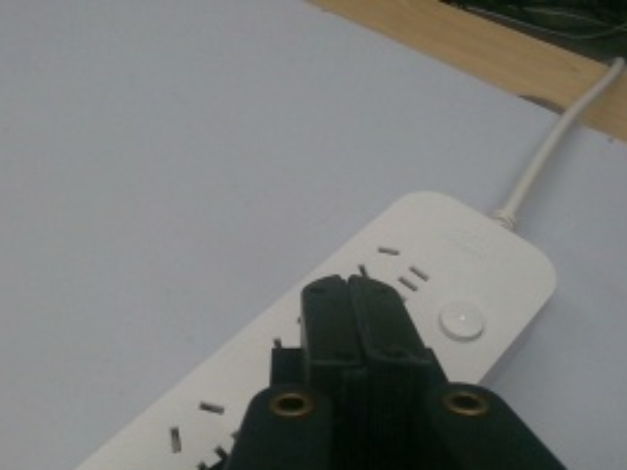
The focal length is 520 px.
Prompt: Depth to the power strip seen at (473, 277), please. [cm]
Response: In camera coordinates, the power strip seen at (473, 277) has a depth of 18.1 centimetres.

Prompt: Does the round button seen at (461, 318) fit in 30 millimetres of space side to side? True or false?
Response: true

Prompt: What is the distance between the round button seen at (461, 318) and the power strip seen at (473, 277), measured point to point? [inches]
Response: The distance separating the round button seen at (461, 318) and the power strip seen at (473, 277) is roughly 0.8 inches.

